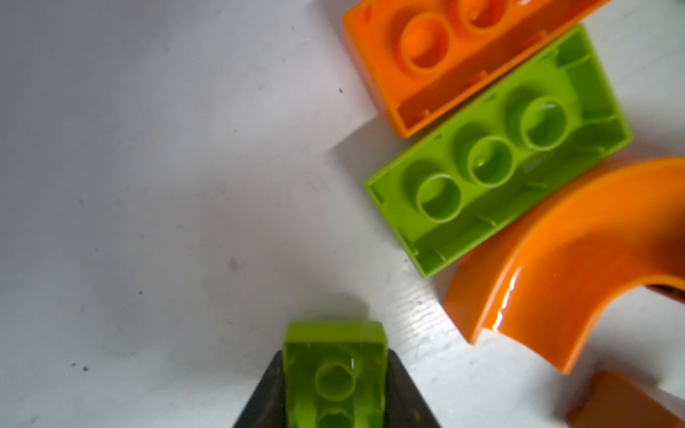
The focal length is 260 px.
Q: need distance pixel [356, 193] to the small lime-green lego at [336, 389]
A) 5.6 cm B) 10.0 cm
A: A)
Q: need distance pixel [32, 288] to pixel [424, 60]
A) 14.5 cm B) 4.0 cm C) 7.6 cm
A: A)
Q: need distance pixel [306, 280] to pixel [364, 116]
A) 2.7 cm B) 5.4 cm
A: B)
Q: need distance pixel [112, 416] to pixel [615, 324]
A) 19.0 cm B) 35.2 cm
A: A)
